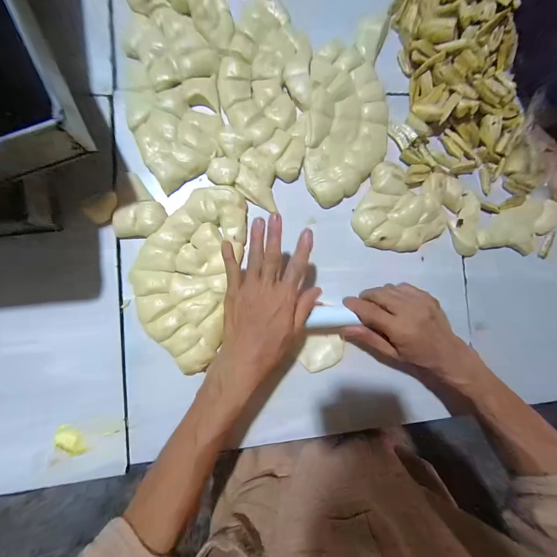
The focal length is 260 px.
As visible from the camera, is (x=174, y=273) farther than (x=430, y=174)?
No

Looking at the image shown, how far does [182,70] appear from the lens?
353mm

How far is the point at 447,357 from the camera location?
0.299 meters

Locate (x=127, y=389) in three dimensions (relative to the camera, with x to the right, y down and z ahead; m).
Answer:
(-0.195, 0.144, 0.335)

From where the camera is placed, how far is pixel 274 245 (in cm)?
28.5

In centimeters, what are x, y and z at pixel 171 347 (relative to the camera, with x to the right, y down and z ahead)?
(-13.5, 8.7, 32.7)

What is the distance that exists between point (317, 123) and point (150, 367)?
409 millimetres

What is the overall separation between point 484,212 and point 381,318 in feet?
0.896

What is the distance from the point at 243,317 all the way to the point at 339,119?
31.4 cm

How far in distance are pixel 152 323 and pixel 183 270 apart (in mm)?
77

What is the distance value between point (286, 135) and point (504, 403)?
0.425 meters

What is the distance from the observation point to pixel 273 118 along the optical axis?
365 millimetres

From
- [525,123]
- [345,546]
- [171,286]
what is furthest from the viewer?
[525,123]

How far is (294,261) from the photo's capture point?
0.927ft

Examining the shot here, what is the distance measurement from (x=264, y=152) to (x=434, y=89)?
0.891 feet

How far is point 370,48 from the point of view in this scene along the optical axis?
0.382 m

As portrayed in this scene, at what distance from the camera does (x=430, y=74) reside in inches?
15.25

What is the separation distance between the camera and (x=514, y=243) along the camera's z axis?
404 mm

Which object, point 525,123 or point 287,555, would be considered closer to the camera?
point 287,555

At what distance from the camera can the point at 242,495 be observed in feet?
0.994

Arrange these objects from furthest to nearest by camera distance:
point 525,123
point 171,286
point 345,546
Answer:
point 525,123 > point 171,286 > point 345,546

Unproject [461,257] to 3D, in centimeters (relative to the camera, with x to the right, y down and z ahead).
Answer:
(28.2, -3.3, 40.0)

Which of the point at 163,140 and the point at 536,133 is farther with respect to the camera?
the point at 536,133
